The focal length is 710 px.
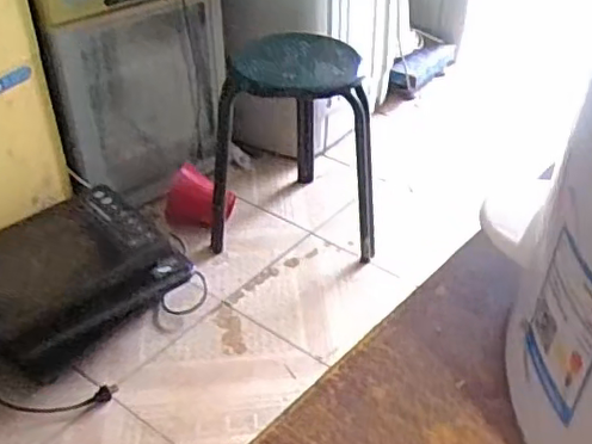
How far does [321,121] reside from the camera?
1.825 m

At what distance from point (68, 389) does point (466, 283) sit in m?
0.996

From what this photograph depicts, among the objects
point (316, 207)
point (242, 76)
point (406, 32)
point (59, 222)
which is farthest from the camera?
point (406, 32)

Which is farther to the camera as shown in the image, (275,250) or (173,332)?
(275,250)

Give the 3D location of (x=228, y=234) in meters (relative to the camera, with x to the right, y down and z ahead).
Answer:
(-0.148, 0.027, 1.580)

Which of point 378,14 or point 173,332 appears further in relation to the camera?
point 378,14

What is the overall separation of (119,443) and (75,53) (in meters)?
0.722

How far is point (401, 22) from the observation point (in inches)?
79.22

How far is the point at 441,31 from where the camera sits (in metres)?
2.247

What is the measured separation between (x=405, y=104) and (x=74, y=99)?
3.673ft

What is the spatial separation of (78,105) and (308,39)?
0.492 m

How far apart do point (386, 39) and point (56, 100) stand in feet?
3.028

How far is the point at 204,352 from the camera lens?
4.345ft

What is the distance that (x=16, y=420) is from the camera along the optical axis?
3.865 feet

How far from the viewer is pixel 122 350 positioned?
1.287 m

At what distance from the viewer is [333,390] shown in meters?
0.318

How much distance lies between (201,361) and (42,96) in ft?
1.892

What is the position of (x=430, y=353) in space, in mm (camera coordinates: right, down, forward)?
(64, 63, 336)

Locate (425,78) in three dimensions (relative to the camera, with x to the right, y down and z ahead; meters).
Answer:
(0.412, -0.458, 2.225)

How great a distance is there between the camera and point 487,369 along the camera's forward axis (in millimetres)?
330

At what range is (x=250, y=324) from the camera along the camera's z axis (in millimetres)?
1395

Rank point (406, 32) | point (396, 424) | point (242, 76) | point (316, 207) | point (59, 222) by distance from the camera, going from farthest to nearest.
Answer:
point (406, 32)
point (316, 207)
point (242, 76)
point (59, 222)
point (396, 424)

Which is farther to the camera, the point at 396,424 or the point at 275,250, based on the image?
the point at 275,250
